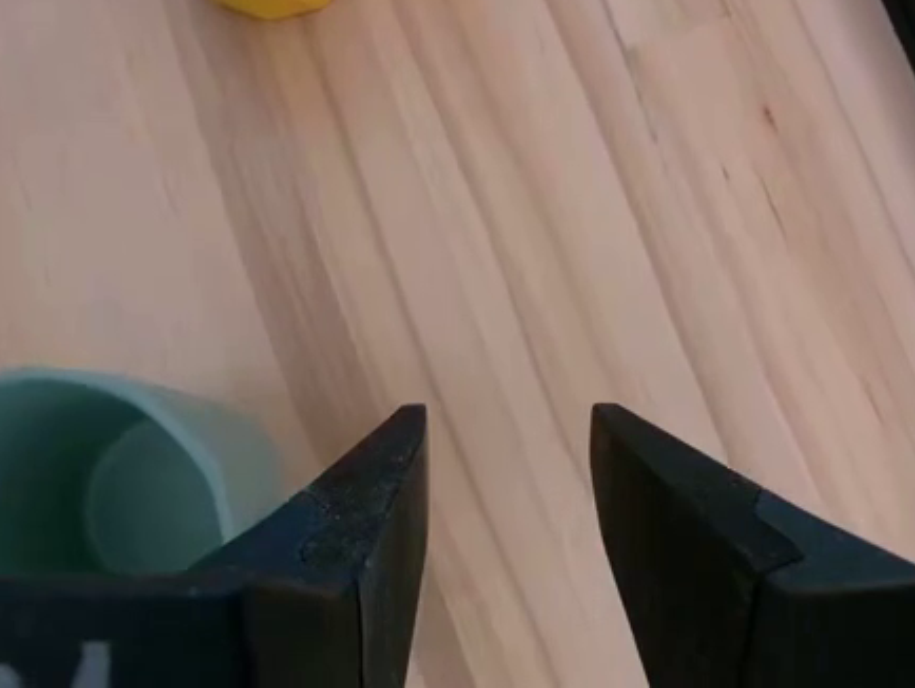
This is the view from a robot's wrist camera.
Gripper frame: the green mug's up/down offset from the tool axis (centimeters)? Leave out the unit. Use signs: + is up.
=> -6.9
Exercise: find the lateral displacement from the fingertips to the green mug. Give it in centimeters. Leave out the unit. Positive means right.
=> -13.4
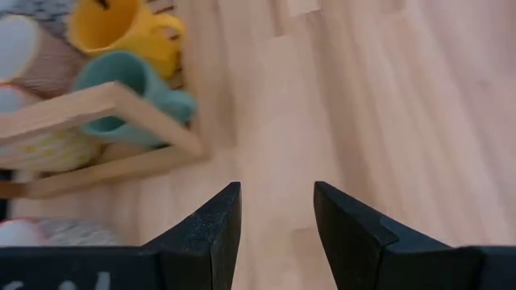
Gripper frame: the green mug's up/down offset from the tool axis (centimeters)? Leave out the unit. Use signs: + is up.
=> 3.8
Exercise: find the lateral displacement from the fingertips to the green mug. Give it in centimeters. Leave out the unit. Use signs: + is right.
=> -15.5
